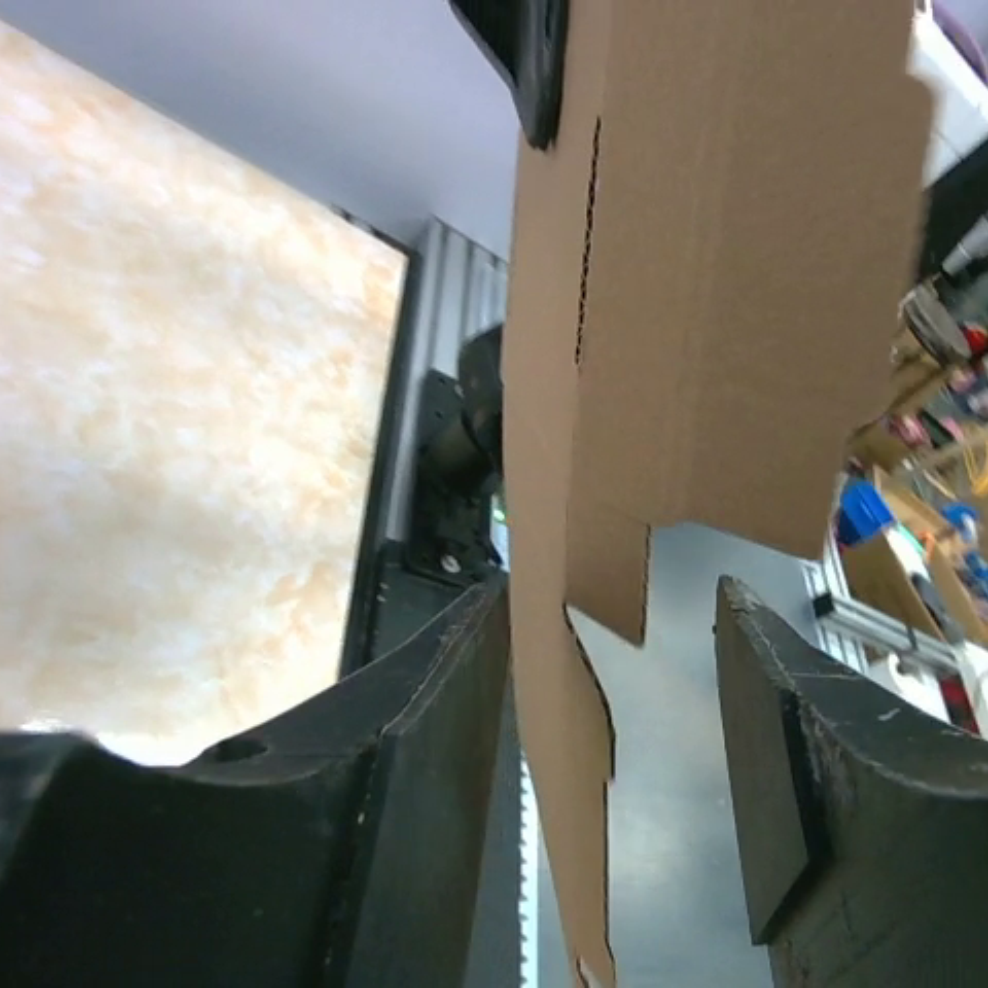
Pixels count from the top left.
- lateral gap from the jaws to the cardboard at pixel 719,215: right: 0.5 in
- fingertip advance needed to reach the cardboard at pixel 719,215: 0.5 in
